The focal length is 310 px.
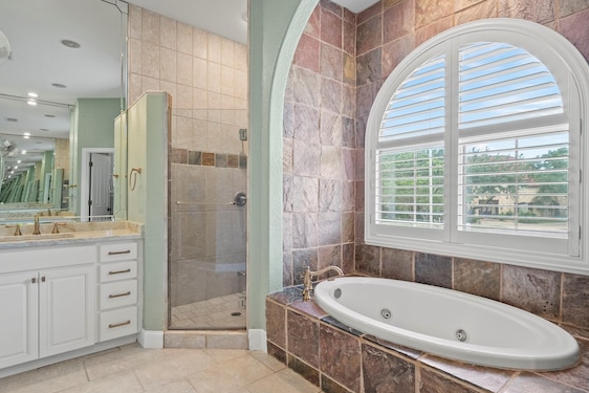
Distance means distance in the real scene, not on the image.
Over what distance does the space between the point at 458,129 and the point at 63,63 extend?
3052 millimetres

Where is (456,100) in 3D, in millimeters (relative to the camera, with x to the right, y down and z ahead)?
(1150, -689, 2274)

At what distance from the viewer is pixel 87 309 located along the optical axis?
2.08 metres

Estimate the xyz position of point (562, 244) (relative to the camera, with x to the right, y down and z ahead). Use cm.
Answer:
(152, 27, 185)

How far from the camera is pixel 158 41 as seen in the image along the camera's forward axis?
2.76 meters

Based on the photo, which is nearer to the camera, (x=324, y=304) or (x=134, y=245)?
(x=324, y=304)

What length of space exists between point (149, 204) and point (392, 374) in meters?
1.91

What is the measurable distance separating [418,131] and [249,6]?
160cm

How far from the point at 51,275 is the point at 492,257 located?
2860 mm

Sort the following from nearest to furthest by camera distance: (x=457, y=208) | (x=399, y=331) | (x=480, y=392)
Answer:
(x=480, y=392)
(x=399, y=331)
(x=457, y=208)

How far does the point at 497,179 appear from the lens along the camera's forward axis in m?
2.08

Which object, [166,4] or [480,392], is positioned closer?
[480,392]

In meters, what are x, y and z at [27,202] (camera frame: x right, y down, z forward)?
(-1.99, 0.05, 2.23)

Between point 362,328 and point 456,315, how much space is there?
82cm

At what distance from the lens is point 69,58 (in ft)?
7.85

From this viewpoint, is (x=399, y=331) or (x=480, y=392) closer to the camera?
(x=480, y=392)

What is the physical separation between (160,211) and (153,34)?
5.41ft

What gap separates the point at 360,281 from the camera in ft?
8.24

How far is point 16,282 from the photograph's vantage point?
1.83 m

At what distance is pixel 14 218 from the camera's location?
2.16 metres

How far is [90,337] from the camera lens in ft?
6.85

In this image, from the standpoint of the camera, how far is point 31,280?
188cm

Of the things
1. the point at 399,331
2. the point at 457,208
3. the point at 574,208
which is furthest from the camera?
the point at 457,208
